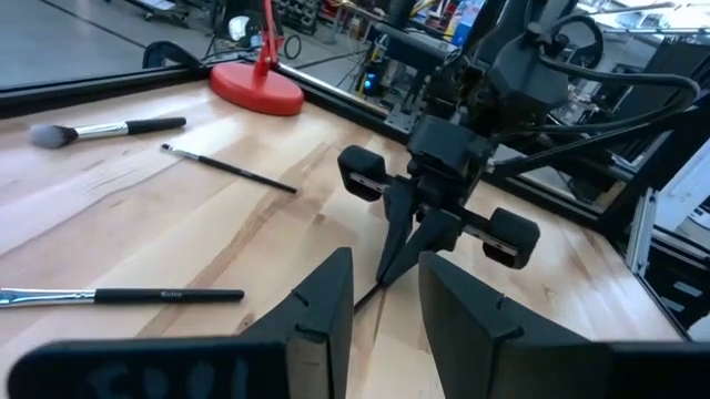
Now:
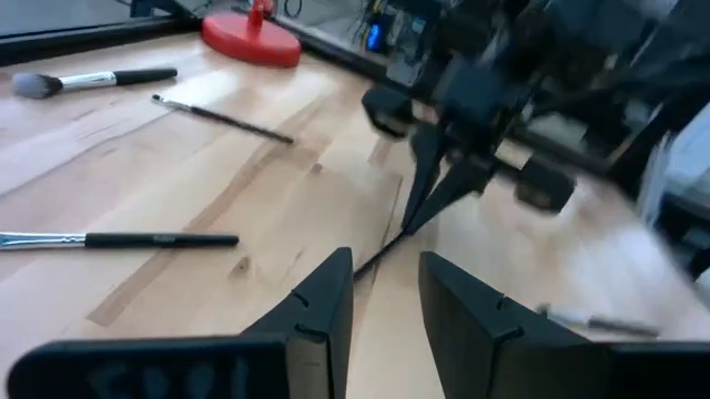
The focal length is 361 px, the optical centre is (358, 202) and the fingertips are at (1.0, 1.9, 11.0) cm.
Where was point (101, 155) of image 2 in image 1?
[109, 207]
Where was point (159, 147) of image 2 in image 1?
[166, 198]
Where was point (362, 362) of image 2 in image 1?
out of view
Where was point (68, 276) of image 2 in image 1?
[76, 334]
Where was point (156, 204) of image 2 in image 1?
[163, 258]
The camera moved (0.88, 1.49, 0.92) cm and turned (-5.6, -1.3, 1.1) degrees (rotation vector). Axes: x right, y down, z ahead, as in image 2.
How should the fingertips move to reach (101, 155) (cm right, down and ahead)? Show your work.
Same point in image 1: (109, 207)
Lens distortion: small
With the camera's turn undone = (109, 207) rotated by (5.6, 1.3, -1.1) degrees = (120, 176)
Shift in y = 176 - 155 = 21 px
Pixels from centre = 176 - 202 = -26 px
Depth = (focal length * move down - pixels from centre * move ahead) / shift = (361 * 1.49 - (-26) * 0.92) / 21 = (537.89 - (-23.92)) / 21 = 561.81 / 21 = 26.8 cm
Right of the camera: about -19.3 cm
Down from the camera: about -3.6 cm
Offset = (right, down, depth) - fingertips = (-19.3, -3.6, 26.8) - (1.0, 1.9, 11.0) = (-20.3, -5.5, 15.8) cm
If I closed now, would that point be between the fingertips? no
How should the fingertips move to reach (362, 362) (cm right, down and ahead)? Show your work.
Same point in image 1: out of view, so can't triangulate
Estimated depth: about 20.3 cm
Right of the camera = (x - centre x) * depth / focal length = (362 - 358) * 20.3 / 361 = 0.2 cm
Down from the camera = (y - centre y) * depth / focal length = (362 - 202) * 20.3 / 361 = 9.0 cm
Offset = (right, down, depth) - fingertips = (0.2, 9.0, 20.3) - (1.0, 1.9, 11.0) = (-0.8, 7.1, 9.3) cm
If I closed now, would that point be between the fingertips? no
